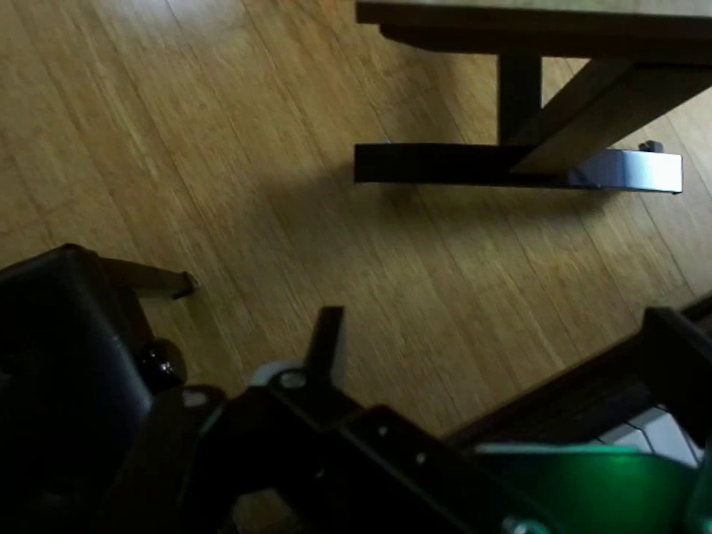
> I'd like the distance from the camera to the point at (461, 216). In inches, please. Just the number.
43.5
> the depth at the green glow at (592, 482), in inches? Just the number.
3.4
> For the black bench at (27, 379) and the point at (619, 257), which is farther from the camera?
point at (619, 257)
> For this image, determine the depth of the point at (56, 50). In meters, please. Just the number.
1.162
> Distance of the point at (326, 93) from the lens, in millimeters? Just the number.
1141
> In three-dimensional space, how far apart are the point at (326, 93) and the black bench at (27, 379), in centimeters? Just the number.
76.8
